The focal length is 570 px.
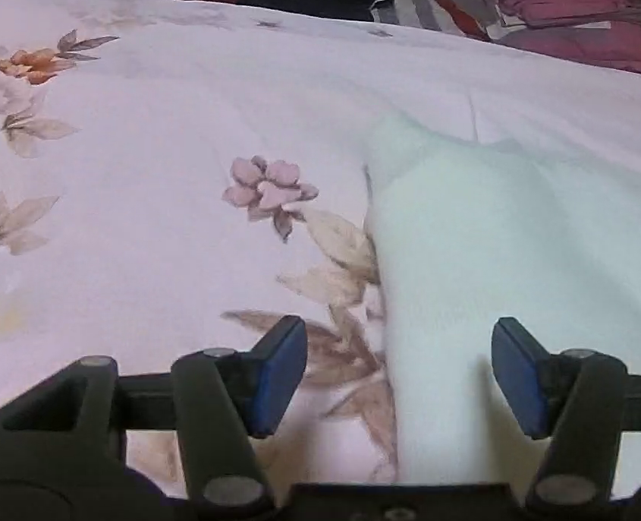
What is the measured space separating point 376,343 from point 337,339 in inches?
0.67

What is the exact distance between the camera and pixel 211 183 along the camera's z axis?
301 mm

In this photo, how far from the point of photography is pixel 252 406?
11.4cm

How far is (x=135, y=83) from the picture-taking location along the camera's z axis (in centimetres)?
35.9

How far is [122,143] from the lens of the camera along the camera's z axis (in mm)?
312

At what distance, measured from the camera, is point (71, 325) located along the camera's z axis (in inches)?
8.78

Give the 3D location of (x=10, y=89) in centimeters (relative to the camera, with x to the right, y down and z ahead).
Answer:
(-21.3, -10.6, 32.9)

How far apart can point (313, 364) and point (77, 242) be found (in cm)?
12.6

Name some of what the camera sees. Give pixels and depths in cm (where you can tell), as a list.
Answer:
- small white knitted garment (491, 235)
- pink flowered bedspread (112, 174): 29.2 cm

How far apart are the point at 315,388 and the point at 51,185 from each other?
0.577ft

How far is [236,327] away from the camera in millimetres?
238

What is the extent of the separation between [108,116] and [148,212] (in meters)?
0.09

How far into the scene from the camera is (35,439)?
0.07 m

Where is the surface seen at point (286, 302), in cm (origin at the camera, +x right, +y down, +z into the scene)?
(-1.5, 1.9, 25.3)

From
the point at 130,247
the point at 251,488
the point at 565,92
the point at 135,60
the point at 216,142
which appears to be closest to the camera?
the point at 251,488

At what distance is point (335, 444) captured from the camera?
0.677 ft

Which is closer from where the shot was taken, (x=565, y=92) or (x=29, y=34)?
(x=29, y=34)

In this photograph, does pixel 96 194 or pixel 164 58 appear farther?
pixel 164 58
